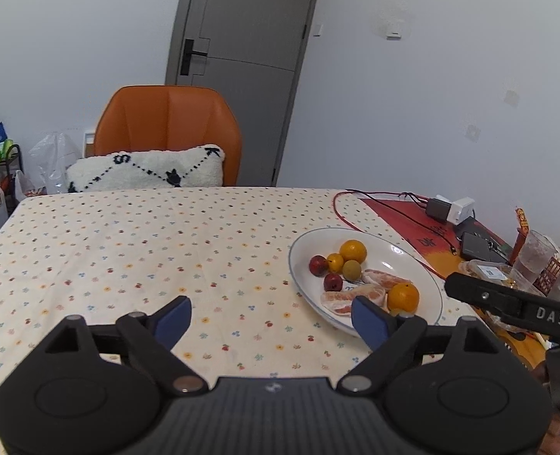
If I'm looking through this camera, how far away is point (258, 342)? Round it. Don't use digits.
twenty-seven centimetres

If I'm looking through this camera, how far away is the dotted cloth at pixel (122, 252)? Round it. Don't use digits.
thirty-three centimetres

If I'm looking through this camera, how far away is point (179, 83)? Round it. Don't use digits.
one hundred fifty-four centimetres

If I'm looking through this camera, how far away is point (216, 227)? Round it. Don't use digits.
forty-three centimetres

